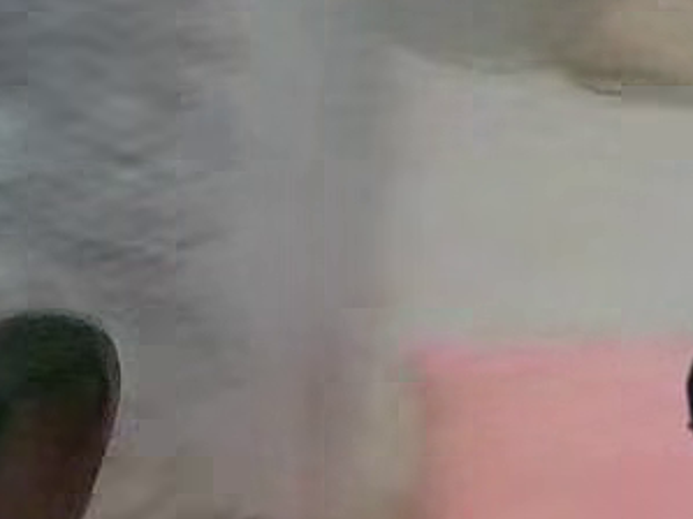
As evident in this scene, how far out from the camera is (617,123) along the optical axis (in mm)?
849

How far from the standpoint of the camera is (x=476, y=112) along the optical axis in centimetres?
87.8

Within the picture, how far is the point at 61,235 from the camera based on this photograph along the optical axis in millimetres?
184

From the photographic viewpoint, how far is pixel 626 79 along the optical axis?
91.5cm

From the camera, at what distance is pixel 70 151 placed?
198mm

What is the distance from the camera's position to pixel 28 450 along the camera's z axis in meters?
0.078

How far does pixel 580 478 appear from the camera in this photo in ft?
0.851

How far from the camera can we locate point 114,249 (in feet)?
0.659

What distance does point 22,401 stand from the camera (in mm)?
79
